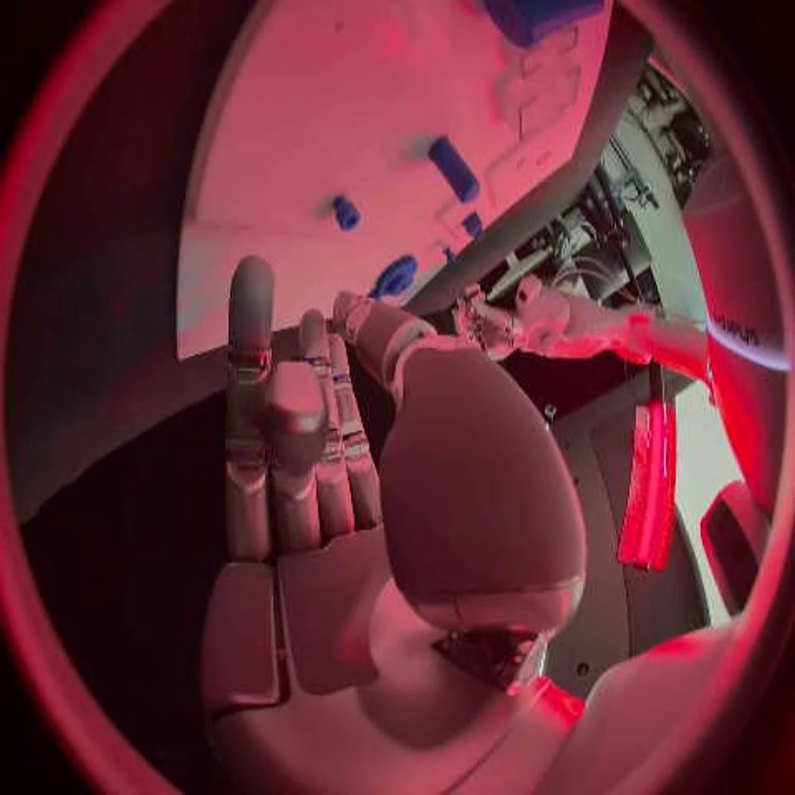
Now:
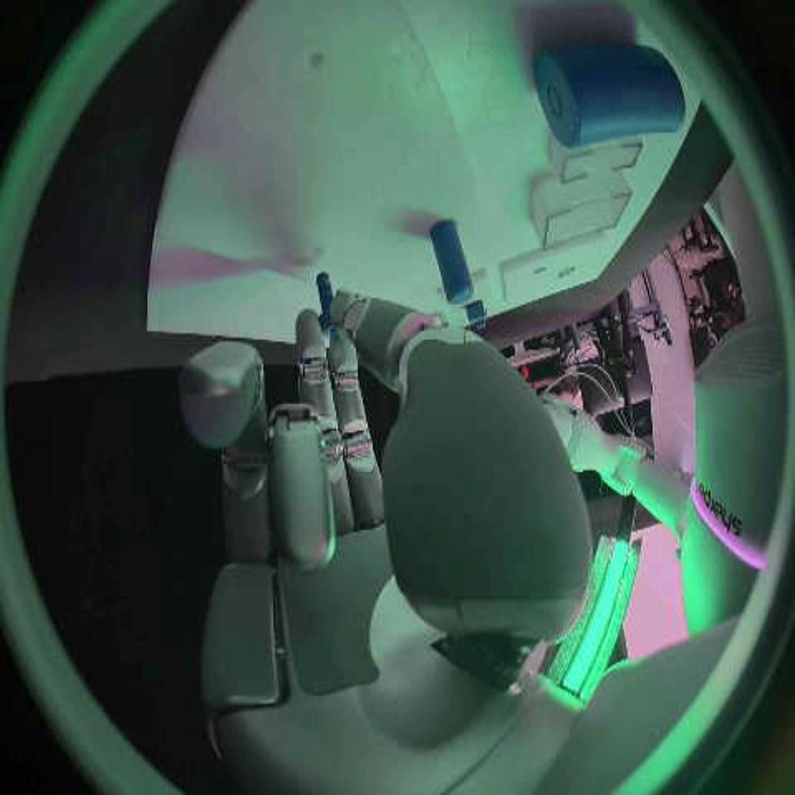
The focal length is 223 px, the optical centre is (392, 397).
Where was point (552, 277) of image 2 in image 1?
[532, 167]
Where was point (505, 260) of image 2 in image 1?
[491, 163]
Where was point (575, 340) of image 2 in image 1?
[565, 231]
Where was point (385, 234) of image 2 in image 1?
[391, 168]
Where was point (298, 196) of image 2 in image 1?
[320, 149]
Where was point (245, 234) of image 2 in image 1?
[274, 201]
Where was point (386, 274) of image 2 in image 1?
[395, 209]
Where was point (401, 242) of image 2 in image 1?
[405, 172]
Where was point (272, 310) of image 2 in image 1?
[297, 284]
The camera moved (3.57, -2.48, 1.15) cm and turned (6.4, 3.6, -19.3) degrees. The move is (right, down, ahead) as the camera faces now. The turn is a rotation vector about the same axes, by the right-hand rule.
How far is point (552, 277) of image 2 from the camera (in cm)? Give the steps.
Match in image 1: (532, 167)
Lens distortion: too large to triangulate
Depth by eye ≈ 21.5 cm
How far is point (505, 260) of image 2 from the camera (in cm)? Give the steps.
Match in image 1: (491, 163)
Lens distortion: too large to triangulate
Depth by eye ≈ 18.1 cm
